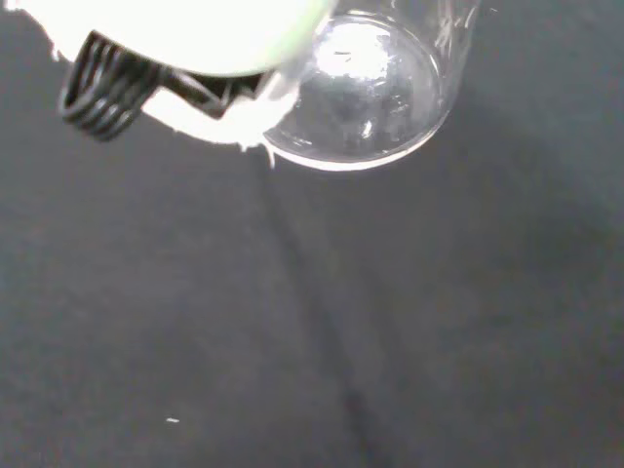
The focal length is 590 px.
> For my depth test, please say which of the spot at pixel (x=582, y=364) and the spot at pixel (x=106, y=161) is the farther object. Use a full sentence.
From the camera's viewpoint, the farther of the spot at pixel (x=582, y=364) and the spot at pixel (x=106, y=161) is the spot at pixel (x=106, y=161).
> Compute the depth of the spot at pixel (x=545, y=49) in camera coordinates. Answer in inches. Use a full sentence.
The distance between the lens and the spot at pixel (x=545, y=49) is 13.0 inches.
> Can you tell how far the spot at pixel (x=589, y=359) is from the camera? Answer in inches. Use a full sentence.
The spot at pixel (x=589, y=359) sits 8.6 inches from the camera.
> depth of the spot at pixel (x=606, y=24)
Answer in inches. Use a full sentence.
The spot at pixel (x=606, y=24) sits 13.6 inches from the camera.
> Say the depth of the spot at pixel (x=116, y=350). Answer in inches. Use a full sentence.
Judging by eye, the spot at pixel (x=116, y=350) is 8.4 inches from the camera.
